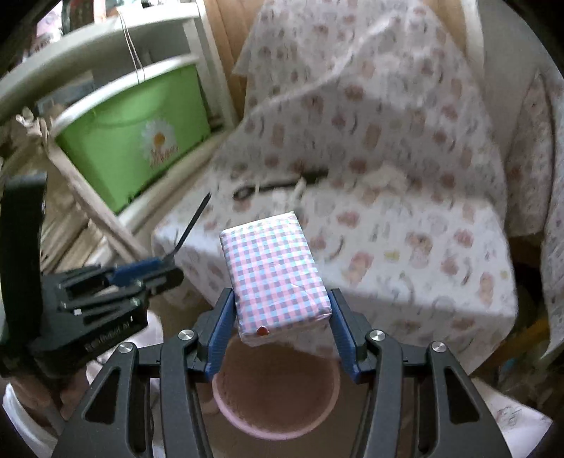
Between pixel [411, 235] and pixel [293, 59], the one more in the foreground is pixel [411, 235].
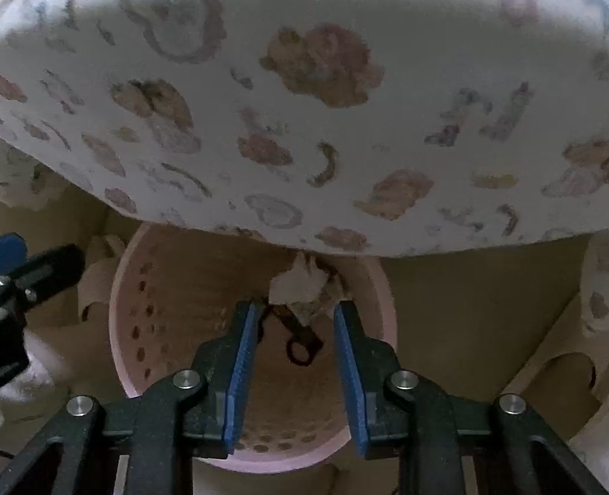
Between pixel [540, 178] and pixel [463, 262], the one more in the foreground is pixel [540, 178].
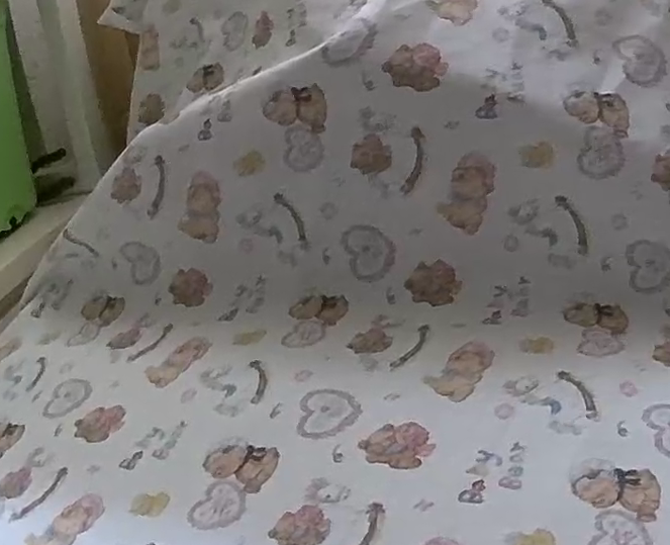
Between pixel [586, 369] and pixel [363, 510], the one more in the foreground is pixel [363, 510].
